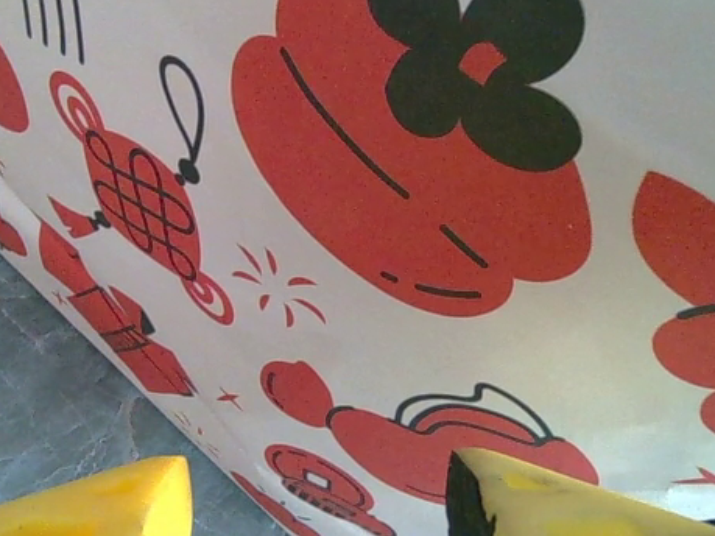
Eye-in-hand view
the point at column 566, row 137 depth value ... 3.6 in.
estimated depth of the point at column 362, row 468 ... 6.7 in.
the point at column 408, row 102 camera distance ... 3.9 in.
farther-by the point at column 217, row 482 vs the point at column 187, row 3 ... 5.4 in.
the point at column 161, row 525 camera distance ... 3.1 in.
est. distance the point at column 362, row 468 to the point at column 408, row 102 ... 4.3 in.
the point at column 566, row 137 → the point at column 446, row 53 length ... 0.8 in.
